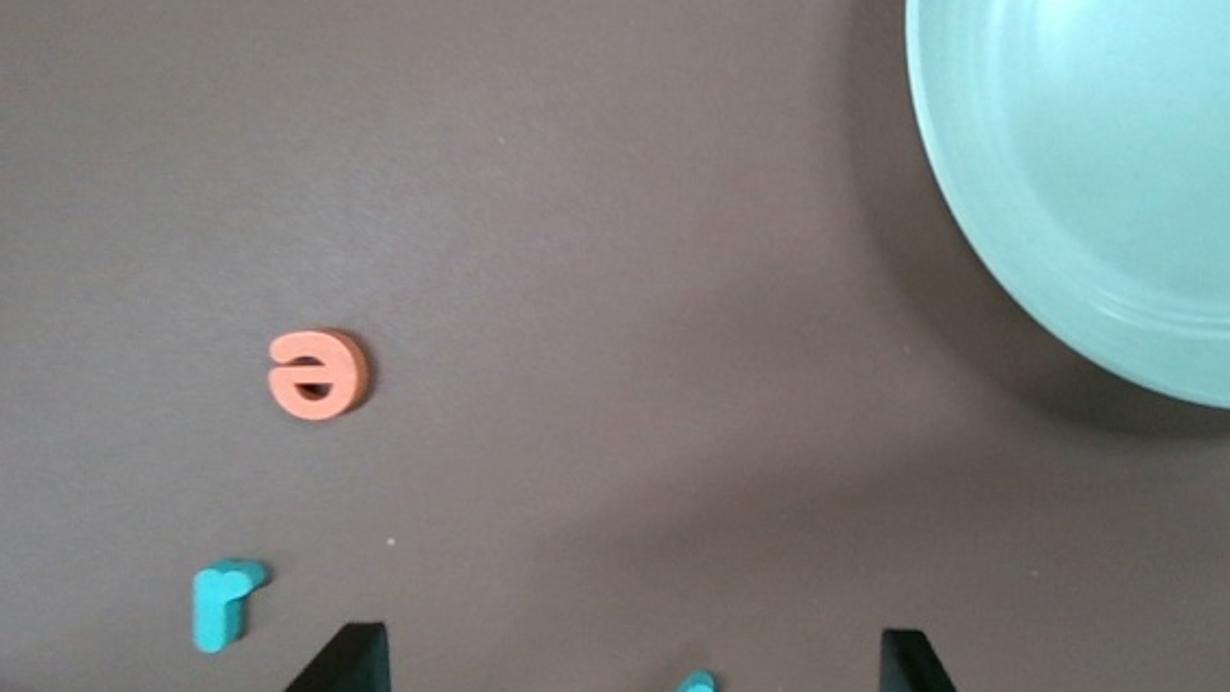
Would shoving the orange letter near (318,381) leftward bring it closer to the middle of the picture? -> no
I want a half-size crop that includes the orange letter near (318,381). Which half do I discard, right or left? -> right
